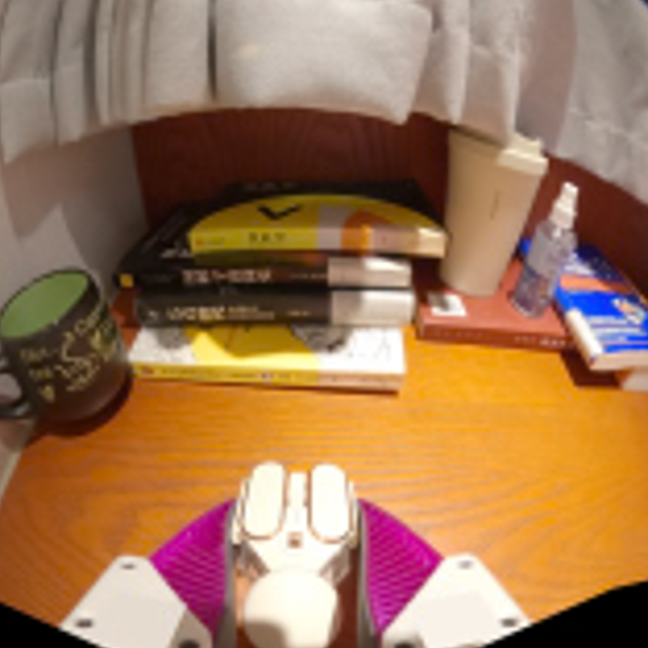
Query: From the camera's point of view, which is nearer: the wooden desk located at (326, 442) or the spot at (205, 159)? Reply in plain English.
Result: The wooden desk located at (326, 442) is closer to the camera.
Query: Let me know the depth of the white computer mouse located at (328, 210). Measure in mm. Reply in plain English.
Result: The camera can't see the white computer mouse from here.
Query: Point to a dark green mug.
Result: (56, 346)
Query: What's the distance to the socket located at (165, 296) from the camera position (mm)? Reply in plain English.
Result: This image doesn't seem to have a socket in it.
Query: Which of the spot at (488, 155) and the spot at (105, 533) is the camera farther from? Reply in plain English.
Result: The spot at (488, 155) lies farther out.
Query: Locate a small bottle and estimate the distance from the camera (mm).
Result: (558, 243), 263 millimeters
